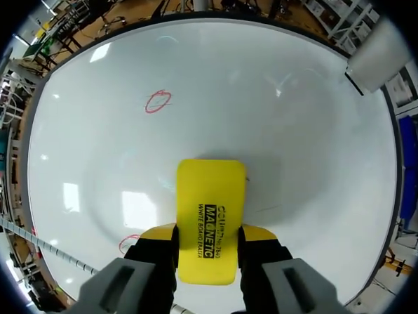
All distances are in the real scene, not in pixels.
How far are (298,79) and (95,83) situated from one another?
0.894ft

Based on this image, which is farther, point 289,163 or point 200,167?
point 289,163

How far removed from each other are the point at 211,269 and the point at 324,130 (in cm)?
18.0

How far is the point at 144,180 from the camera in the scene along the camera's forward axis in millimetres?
129

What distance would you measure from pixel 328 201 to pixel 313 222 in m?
0.030

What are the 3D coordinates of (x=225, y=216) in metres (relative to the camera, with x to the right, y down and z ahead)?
(0.011, 0.039, 0.091)

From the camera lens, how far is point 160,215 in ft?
0.412

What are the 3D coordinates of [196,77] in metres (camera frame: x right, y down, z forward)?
(-0.013, -0.083, 0.139)

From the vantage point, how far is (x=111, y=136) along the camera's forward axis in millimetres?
135

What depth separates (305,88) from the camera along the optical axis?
13.5cm

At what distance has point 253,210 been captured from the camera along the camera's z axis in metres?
0.124

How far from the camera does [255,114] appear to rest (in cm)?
13.3

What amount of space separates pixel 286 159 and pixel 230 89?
0.087 meters

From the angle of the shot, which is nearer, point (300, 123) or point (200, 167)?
point (200, 167)

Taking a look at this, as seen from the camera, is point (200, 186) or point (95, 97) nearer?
point (200, 186)

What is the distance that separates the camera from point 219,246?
89mm

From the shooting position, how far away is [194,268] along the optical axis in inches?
3.47
